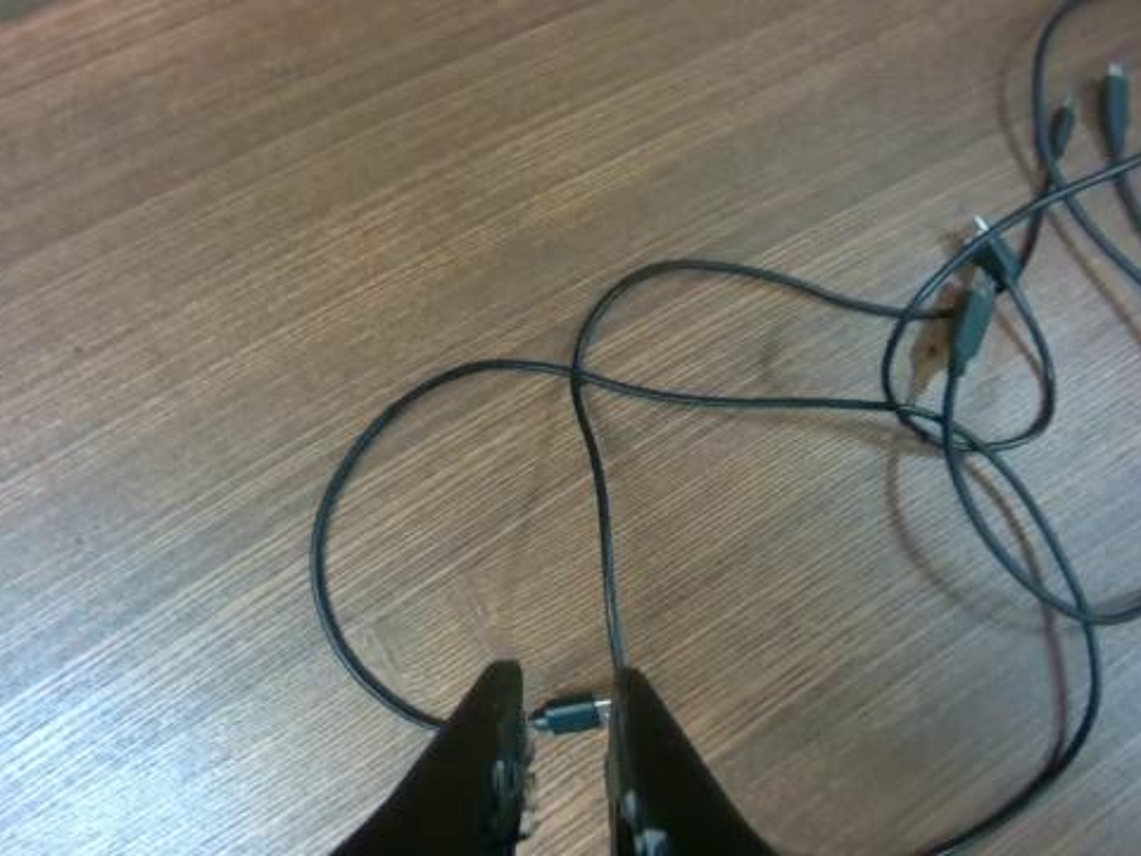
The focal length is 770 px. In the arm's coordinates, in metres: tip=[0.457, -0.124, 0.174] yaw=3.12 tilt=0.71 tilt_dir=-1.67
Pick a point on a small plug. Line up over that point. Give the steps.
Small plug: at (576, 714)
Where the gripper would land: (531, 652)
Error right in the picture ≈ 0.015 m
Error up in the picture ≈ -0.021 m
Picture right, in the arm's axes = (cos(yaw), sin(yaw)) = (cos(3.12), sin(3.12)) = (-1.000, 0.022)
Picture up, in the arm's axes = (-sin(yaw), cos(yaw)) = (-0.022, -1.000)
Move = error right × picture right + error up × picture up = 0.015 × (-1.000, 0.022) + (-0.021) × (-0.022, -1.000) = (-0.015, 0.021) m
Target = tip + move = (0.457, -0.124) + (-0.015, 0.021) = (0.442, -0.103) m
Distance to move = √((-0.015)² + 0.021²) = 0.026 m
Lined up to begin with (within 0.02 m)? 0.026 ≥ 0.02, so no
